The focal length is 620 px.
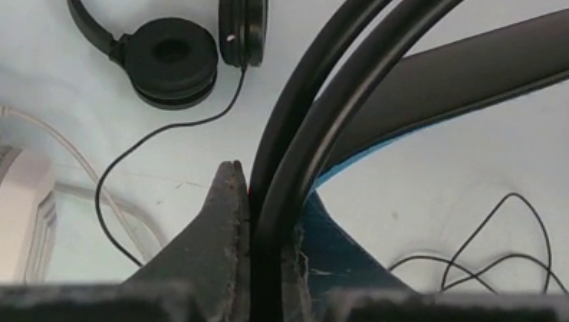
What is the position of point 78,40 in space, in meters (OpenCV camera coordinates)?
(-0.160, -0.093, 0.469)

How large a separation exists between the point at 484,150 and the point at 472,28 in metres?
0.123

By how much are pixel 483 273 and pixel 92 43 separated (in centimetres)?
37.1

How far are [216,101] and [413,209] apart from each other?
188 millimetres

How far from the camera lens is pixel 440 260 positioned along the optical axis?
0.522 meters

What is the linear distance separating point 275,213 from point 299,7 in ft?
1.511

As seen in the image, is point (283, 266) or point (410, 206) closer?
point (283, 266)

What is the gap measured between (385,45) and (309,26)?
17.76 inches

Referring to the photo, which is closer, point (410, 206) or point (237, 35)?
point (237, 35)

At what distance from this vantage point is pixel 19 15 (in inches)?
18.08

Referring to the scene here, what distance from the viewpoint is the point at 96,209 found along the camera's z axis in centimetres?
44.2

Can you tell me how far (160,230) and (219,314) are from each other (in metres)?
0.399

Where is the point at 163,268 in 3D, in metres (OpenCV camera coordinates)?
(-0.017, 0.015, 0.088)

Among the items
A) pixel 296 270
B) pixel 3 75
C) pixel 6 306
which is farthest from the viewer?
pixel 3 75

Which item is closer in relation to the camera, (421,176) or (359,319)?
(359,319)

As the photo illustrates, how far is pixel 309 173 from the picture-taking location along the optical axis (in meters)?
0.101

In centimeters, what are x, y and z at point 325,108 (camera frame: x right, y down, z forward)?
(0.7, -0.9, 10.0)

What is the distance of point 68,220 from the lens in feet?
1.433

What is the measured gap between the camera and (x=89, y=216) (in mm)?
442

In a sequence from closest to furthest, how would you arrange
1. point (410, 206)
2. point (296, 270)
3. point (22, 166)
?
point (296, 270) < point (22, 166) < point (410, 206)

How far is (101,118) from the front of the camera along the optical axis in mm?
461

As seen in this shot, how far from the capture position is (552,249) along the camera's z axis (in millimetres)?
560

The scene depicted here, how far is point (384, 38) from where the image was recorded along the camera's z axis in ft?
0.320
